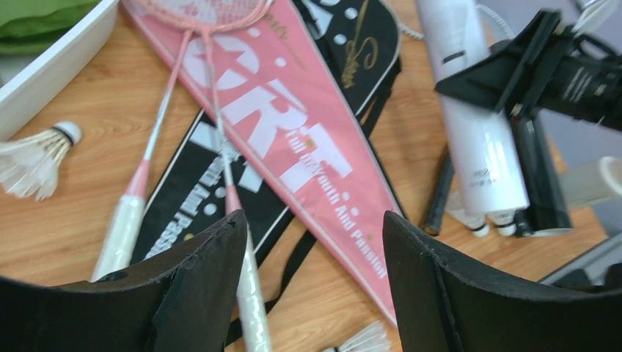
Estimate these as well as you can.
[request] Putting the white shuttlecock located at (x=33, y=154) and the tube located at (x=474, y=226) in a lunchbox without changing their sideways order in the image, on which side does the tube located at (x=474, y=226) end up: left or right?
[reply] right
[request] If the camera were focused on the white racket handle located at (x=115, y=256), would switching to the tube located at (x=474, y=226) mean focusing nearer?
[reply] no
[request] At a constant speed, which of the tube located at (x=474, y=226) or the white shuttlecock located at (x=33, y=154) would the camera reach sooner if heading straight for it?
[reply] the white shuttlecock
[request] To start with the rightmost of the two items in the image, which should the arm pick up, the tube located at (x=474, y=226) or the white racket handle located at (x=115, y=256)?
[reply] the tube
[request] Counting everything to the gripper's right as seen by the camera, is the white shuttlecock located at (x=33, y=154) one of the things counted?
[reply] no
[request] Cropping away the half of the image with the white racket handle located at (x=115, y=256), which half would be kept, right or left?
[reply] right
